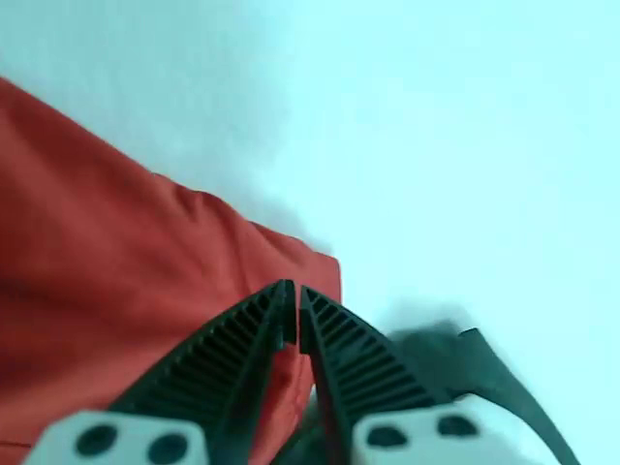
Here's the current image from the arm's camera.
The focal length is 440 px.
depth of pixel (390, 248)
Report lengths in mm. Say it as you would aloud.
One hundred eighty-six millimetres
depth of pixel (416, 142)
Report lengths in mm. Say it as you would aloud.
One hundred seventy-nine millimetres
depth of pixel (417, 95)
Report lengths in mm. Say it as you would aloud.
One hundred seventy-six millimetres
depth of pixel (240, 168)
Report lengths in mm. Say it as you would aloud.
One hundred sixty-five millimetres
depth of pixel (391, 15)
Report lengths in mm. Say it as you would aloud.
One hundred sixty-eight millimetres
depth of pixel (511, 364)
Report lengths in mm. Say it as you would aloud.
Two hundred eleven millimetres
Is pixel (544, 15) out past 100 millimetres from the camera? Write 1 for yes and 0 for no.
1
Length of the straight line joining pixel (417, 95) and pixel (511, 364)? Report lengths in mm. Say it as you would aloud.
One hundred thirty-five millimetres
